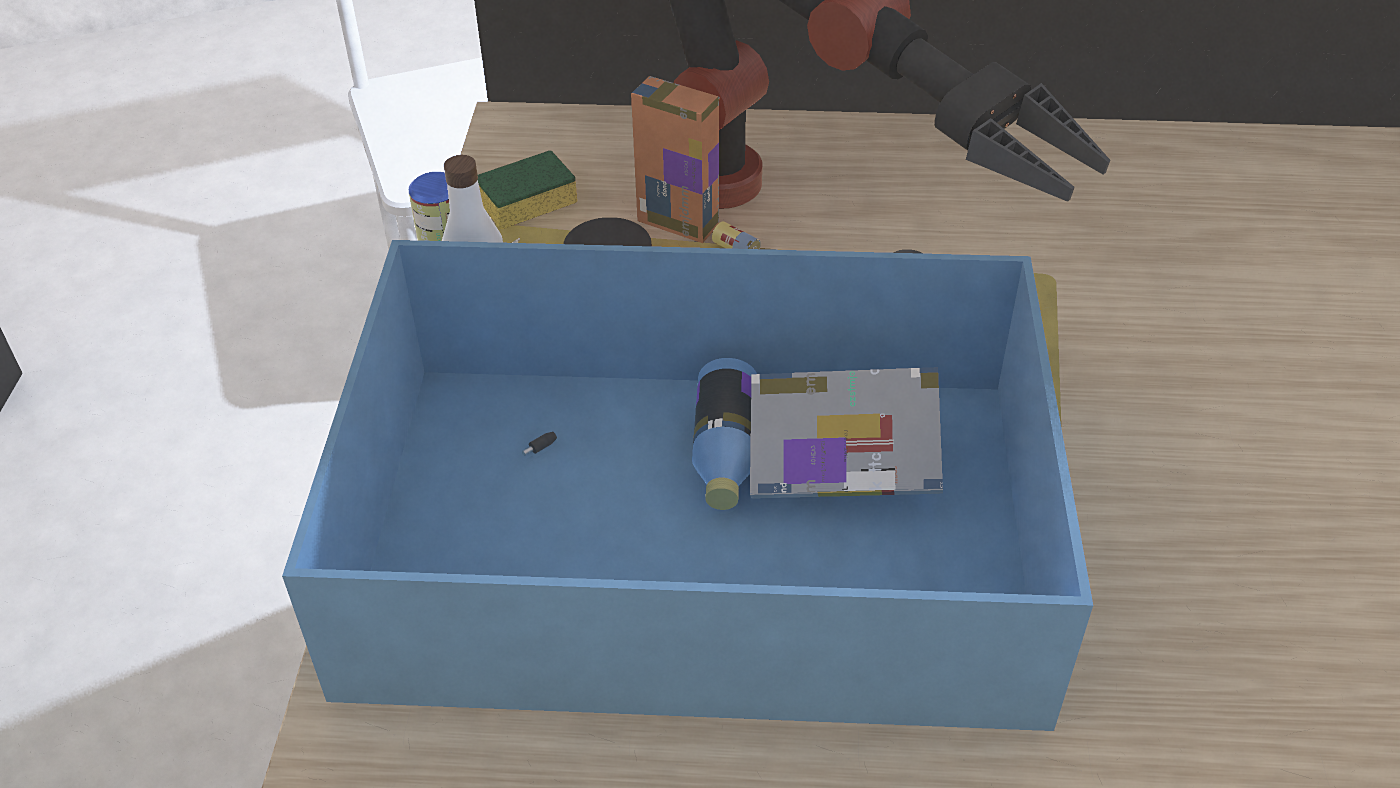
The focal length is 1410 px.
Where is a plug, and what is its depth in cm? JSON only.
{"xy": [540, 443], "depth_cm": 136.1}
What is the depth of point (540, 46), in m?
1.860
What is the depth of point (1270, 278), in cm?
154.8
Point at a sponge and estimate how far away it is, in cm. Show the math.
Location: (527, 189)
Edges: (518, 161), (537, 216)
Size in pixels = sqrt((537 - 518)^2 + (216 - 161)^2) = 58 px
Real size ≈ 7.1 cm
Depth = focal length * real size / size in pixels = 1410 * 7.1 / 58 = 172.6 cm
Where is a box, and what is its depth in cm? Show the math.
Location: (676, 158)
Edges: (634, 159), (718, 159)
Size in pixels = 718 - 634 = 84 px
Real size ≈ 9.6 cm
Depth = focal length * real size / size in pixels = 1410 * 9.6 / 84 = 161.1 cm
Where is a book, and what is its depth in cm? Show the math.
Location: (845, 433)
Edges: (751, 436), (940, 430)
Size in pixels = sqrt((940 - 751)^2 + (436 - 430)^2) = 189 px
Real size ≈ 17.2 cm
Depth = focal length * real size / size in pixels = 1410 * 17.2 / 189 = 128.3 cm
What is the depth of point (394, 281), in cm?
132.0
